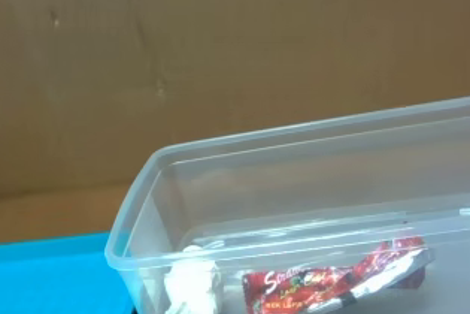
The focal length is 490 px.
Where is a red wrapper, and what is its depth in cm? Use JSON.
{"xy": [293, 296], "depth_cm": 30.4}
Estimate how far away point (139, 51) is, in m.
0.58
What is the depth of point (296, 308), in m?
0.31
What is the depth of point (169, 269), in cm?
28.3
